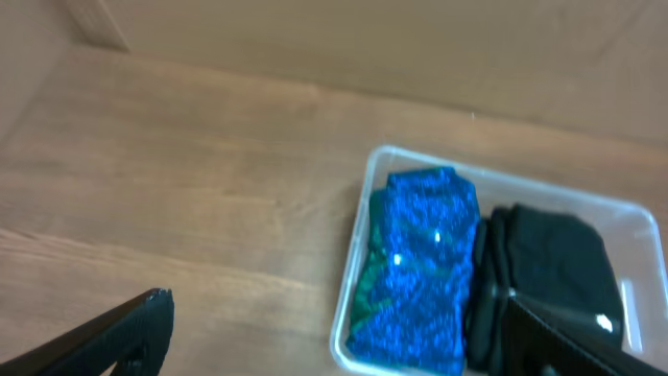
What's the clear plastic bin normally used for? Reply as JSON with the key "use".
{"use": "storing or holding items"}

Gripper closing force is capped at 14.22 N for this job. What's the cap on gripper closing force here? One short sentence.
The gripper closing force is capped at 14.22 N.

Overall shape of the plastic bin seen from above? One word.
Rectangular

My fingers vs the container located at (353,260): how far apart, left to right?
2.0 centimetres right

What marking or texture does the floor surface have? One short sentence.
It has a streaky wood-grain pattern.

